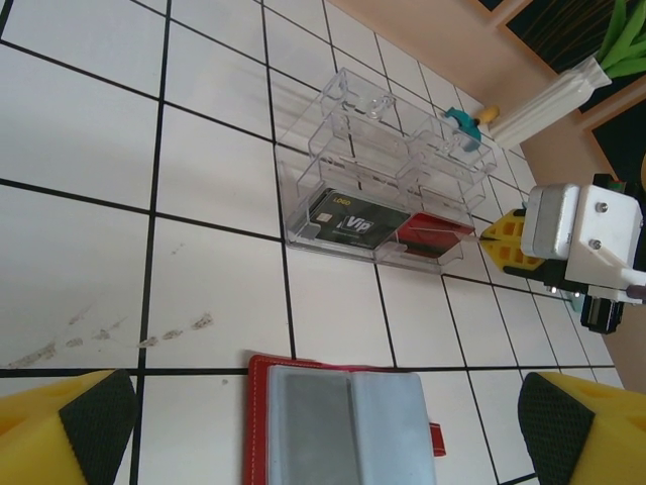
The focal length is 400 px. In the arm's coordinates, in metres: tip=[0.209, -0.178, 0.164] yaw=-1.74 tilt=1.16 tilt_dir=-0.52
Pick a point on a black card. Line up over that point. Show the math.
Black card: at (350, 221)
Going straight down, the gripper lands at: (134, 448)
Offset right in the image ≈ 0.118 m
Offset up in the image ≈ 0.171 m
Image right, in the arm's axes = (cos(yaw), sin(yaw)) = (cos(-1.74), sin(-1.74)) = (-0.168, -0.986)
Image up, in the arm's axes = (-sin(yaw), cos(yaw)) = (0.986, -0.168)
Move = offset right * image right + offset up * image up = 0.118 * (-0.168, -0.986) + 0.171 * (0.986, -0.168) = (0.149, -0.145) m
New position = tip + move = (0.209, -0.178) + (0.149, -0.145) = (0.358, -0.323) m
Distance to move = sqrt(0.149^2 + (-0.145)^2) = 0.208 m
Already lined up (within 0.02 m)? 0.208 >= 0.02, so no
